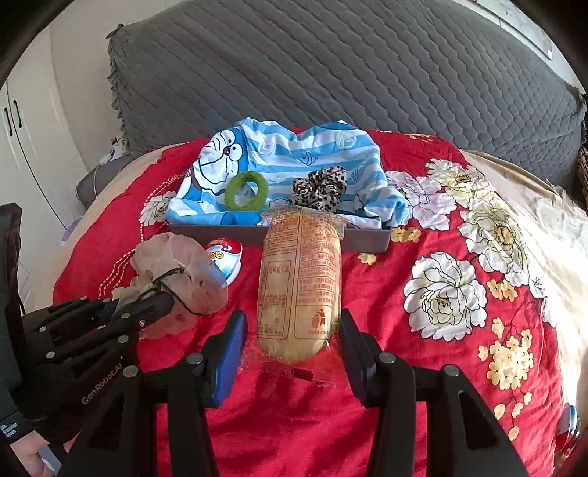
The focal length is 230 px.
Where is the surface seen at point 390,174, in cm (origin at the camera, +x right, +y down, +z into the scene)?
(17.5, -14.7, 35.6)

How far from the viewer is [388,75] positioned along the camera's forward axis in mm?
434

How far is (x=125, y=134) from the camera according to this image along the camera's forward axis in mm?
605

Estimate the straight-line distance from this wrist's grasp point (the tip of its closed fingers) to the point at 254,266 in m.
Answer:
0.145

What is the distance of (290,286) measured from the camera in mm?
105

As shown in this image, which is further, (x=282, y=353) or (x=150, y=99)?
(x=150, y=99)

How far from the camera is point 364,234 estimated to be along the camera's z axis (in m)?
0.238

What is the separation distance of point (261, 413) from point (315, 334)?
0.412 feet

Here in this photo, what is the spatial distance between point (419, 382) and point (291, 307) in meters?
0.064

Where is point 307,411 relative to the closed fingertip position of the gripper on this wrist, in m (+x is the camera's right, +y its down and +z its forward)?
(0.011, 0.090, 0.022)

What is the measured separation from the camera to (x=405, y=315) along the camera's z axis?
200 millimetres

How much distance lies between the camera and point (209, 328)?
0.221 metres

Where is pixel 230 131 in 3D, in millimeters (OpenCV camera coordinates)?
(-118, -239, 372)

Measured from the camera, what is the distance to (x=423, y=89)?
0.435 meters

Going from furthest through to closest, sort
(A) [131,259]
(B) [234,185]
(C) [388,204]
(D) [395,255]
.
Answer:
(B) [234,185] > (D) [395,255] > (C) [388,204] > (A) [131,259]

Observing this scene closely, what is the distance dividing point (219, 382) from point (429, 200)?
14.01 inches

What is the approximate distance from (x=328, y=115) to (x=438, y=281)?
54.8cm

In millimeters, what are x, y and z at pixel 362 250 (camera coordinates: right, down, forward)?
(82, -7, 257)

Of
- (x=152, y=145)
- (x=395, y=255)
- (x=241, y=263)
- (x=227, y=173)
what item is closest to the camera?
(x=395, y=255)

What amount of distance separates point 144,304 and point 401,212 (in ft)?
0.819

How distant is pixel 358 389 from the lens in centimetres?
6.9

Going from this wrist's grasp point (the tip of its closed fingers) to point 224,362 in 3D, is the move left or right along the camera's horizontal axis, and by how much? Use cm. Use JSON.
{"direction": "left", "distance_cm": 2.7}

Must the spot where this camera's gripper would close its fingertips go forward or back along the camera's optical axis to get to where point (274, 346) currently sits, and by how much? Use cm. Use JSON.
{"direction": "back", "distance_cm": 3.3}

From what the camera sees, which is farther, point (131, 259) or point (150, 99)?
point (150, 99)

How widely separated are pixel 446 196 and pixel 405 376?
1.131ft

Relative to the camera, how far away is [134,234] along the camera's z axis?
327 millimetres

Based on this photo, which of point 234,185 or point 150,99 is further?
point 150,99
